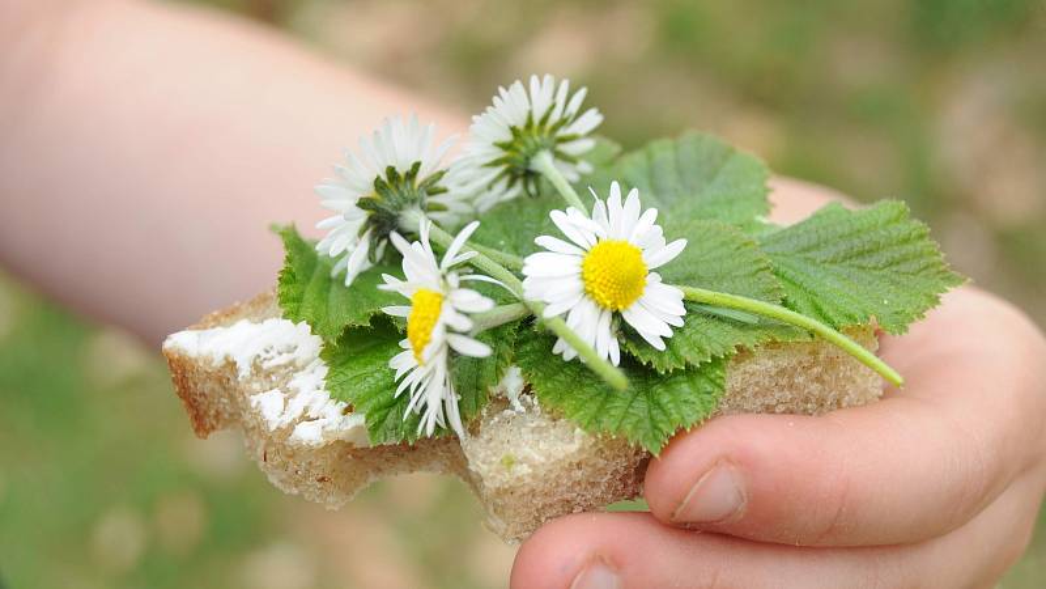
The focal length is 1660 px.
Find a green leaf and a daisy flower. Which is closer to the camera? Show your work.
Green leaf: pixel (860, 266), depth ≈ 22.1 cm
Daisy flower: pixel (433, 327), depth ≈ 19.4 cm
Depths: 19.4 < 22.1
Closer to the camera: daisy flower
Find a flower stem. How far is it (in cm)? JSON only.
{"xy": [794, 321], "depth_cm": 20.4}
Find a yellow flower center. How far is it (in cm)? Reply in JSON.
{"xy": [422, 320], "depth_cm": 19.4}
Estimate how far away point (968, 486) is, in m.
0.234
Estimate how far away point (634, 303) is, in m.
0.203
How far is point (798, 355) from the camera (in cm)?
21.9
